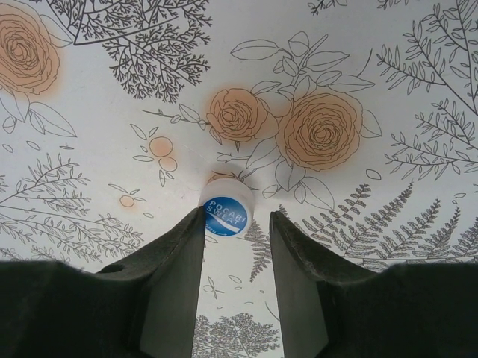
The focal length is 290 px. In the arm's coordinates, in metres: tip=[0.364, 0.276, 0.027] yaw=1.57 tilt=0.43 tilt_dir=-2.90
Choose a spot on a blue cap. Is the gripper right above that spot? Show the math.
Blue cap: pixel (226, 207)
Going straight down, the gripper lands at: (237, 215)
Offset right in the image: about -0.004 m
Offset up in the image: about 0.007 m
Image right, in the arm's axes = (cos(yaw), sin(yaw)) = (cos(1.57), sin(1.57)) = (0.001, 1.000)
Image up, in the arm's axes = (-sin(yaw), cos(yaw)) = (-1.000, 0.001)
Move = offset right * image right + offset up * image up = -0.004 * (0.001, 1.000) + 0.007 * (-1.000, 0.001) = (-0.007, -0.004) m
New position = tip + move = (0.364, 0.276) + (-0.007, -0.004) = (0.357, 0.272) m
Length of the move = sqrt((-0.007)^2 + (-0.004)^2) = 0.008 m
Lined up (within 0.02 m)? 0.008 < 0.02, so yes
